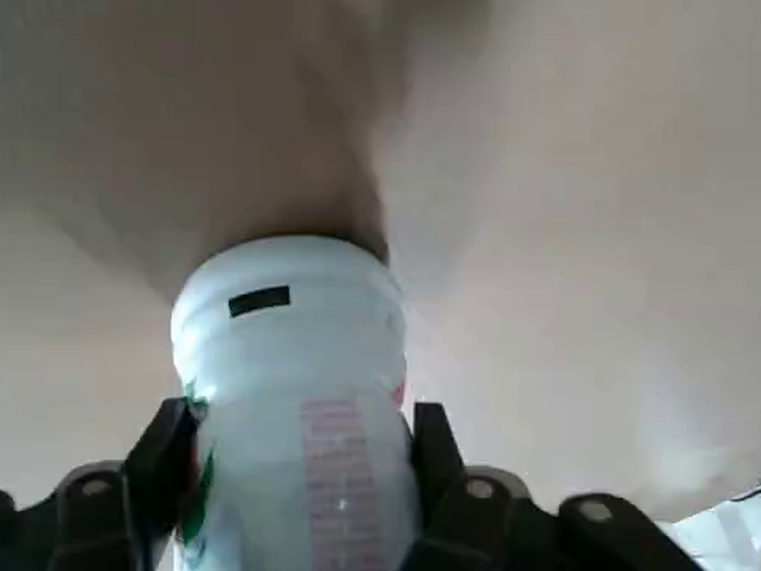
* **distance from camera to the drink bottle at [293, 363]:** 13.6 cm.
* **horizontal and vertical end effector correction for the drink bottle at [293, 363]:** 0.2 cm to the left and 2.3 cm up.
